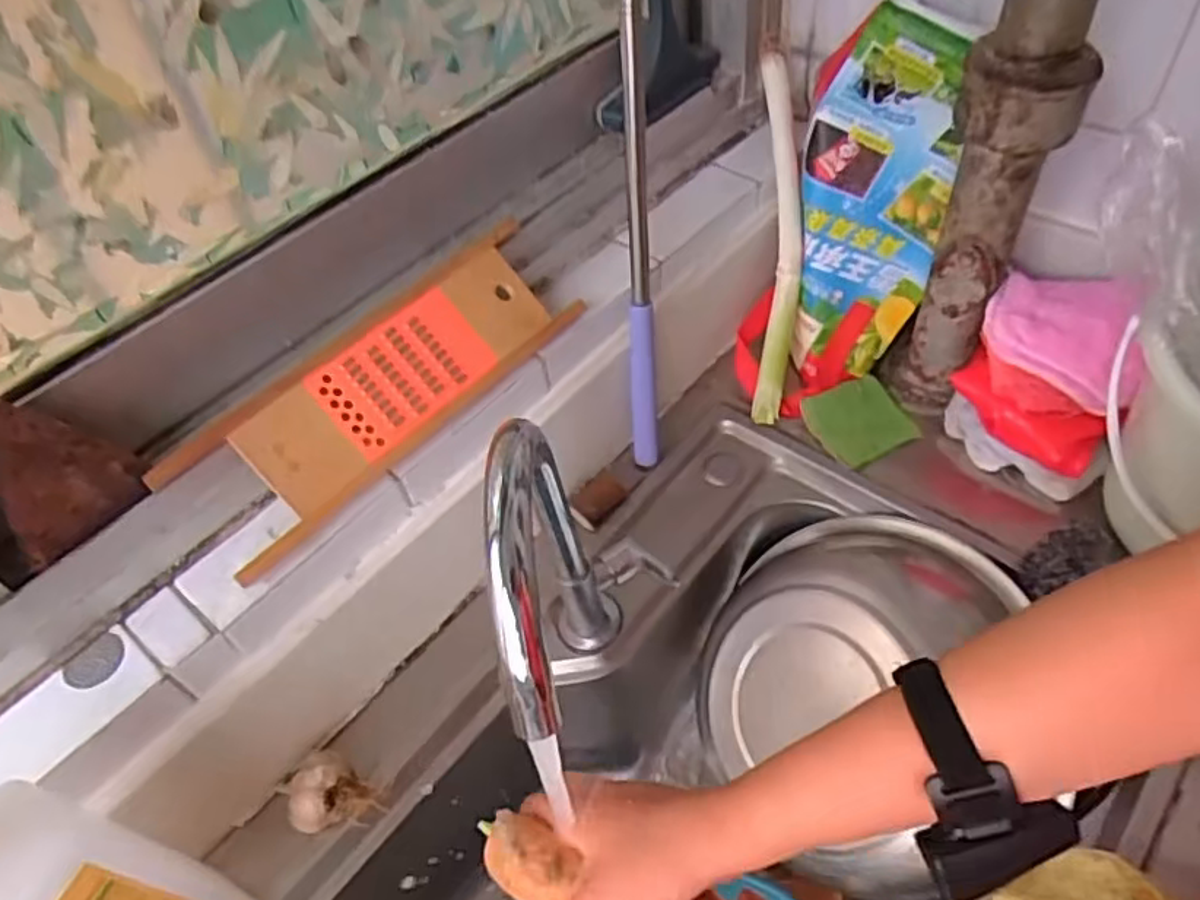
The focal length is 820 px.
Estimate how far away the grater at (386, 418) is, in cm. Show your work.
Opposite edges: (235, 580), (578, 301)
Physical size ≈ 31.5 cm
Size in the image = √((578 - 235)² + (580 - 301)²) = 442 px
Distance from the camera = focal length × physical size / size in the image = 820 × 31.5 / 442 = 58.4 cm
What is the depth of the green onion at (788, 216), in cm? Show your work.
Opposite edges: (783, 54), (774, 423)
Physical size ≈ 35.1 cm
Size in the image = √((783 - 774)² + (423 - 54)²) = 369 px
Distance from the camera = focal length × physical size / size in the image = 820 × 35.1 / 369 = 78.0 cm
